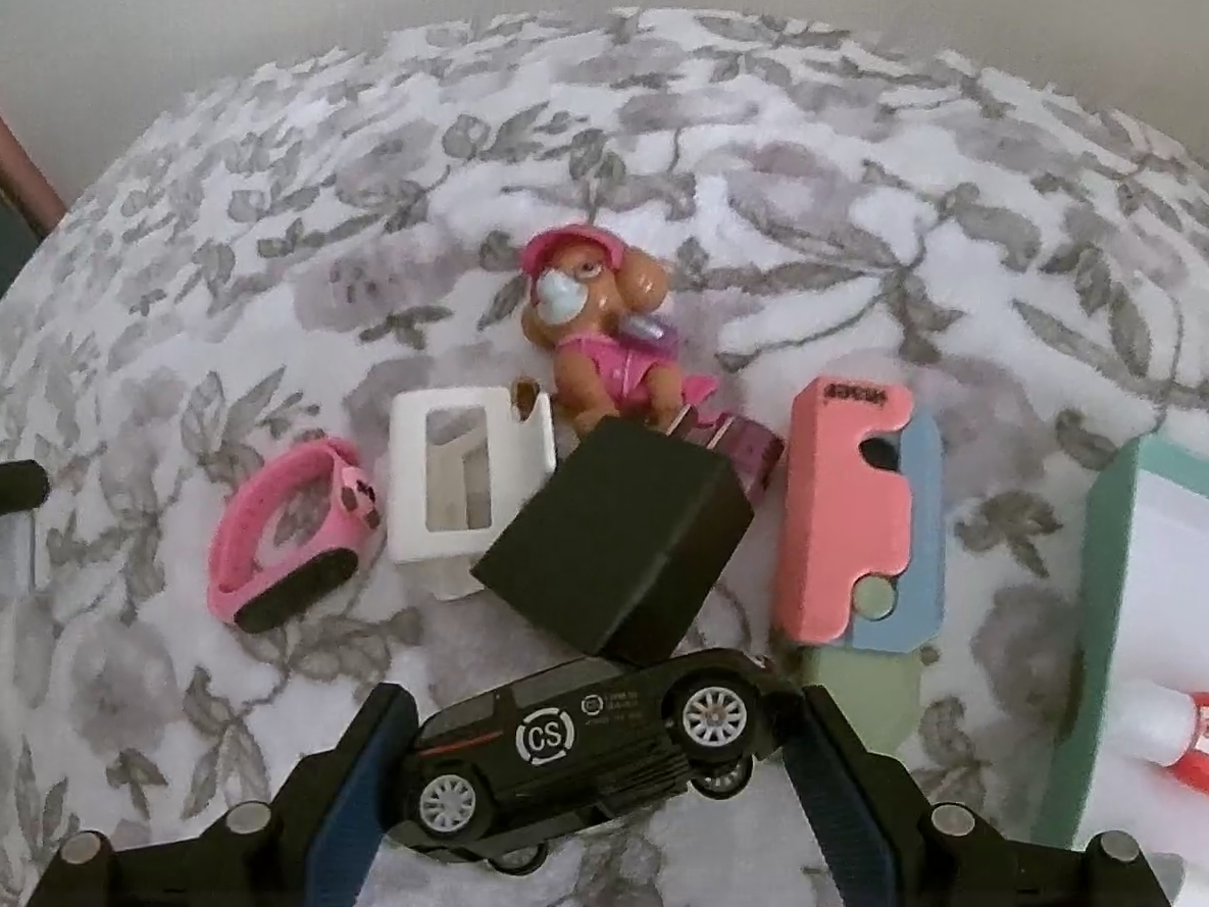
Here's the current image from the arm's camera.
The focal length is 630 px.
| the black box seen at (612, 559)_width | 4.3 centimetres |
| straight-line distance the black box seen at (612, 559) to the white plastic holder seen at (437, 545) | 4.6 centimetres |
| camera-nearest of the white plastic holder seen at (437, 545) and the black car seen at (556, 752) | The black car |
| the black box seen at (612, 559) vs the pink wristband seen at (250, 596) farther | The pink wristband |
